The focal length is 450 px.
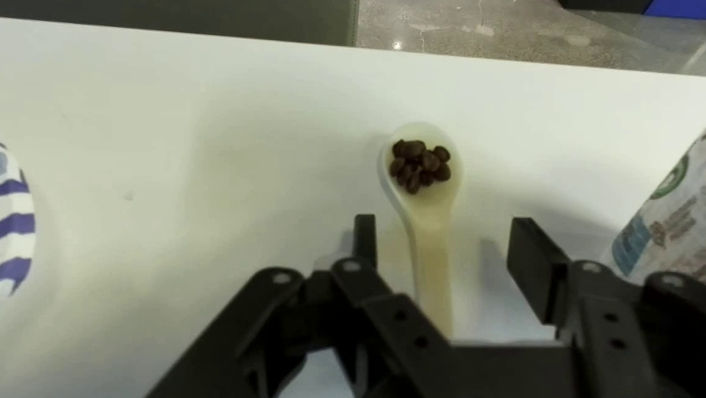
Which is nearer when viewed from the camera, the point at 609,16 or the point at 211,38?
the point at 211,38

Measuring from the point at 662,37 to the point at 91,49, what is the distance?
7.695 feet

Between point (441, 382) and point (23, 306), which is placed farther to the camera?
point (23, 306)

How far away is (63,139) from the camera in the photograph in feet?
0.606

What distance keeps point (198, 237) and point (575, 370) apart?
13.1 centimetres

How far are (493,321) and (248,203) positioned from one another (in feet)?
0.343

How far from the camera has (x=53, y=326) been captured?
142mm

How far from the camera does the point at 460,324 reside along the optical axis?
16.3 cm

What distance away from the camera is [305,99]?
0.725ft

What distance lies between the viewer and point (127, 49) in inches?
8.71

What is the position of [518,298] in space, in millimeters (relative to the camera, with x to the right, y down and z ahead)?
(64, 38, 173)

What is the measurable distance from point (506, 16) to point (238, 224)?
6.397 ft

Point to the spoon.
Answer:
[431,224]

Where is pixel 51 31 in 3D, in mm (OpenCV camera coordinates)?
(-146, -81, 220)

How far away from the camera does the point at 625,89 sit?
26.8cm

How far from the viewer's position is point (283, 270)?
0.118 meters

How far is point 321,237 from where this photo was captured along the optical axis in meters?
0.176

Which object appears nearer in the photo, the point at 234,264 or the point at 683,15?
the point at 234,264

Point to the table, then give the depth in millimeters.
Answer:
(222,127), 202 millimeters
